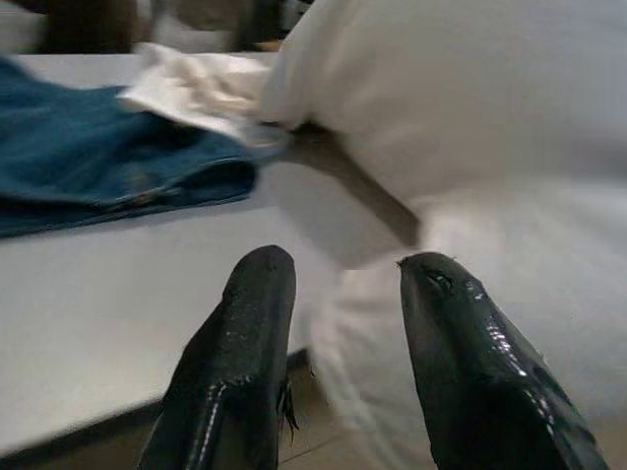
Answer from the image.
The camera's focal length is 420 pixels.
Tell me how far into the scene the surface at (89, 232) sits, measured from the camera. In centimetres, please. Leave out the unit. 29
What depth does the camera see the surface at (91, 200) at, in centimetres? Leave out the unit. 28
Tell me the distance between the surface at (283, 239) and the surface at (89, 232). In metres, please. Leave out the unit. 0.14
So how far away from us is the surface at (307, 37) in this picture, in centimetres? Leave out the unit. 35
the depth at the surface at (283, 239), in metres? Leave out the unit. 0.30
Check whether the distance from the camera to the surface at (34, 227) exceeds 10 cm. Yep
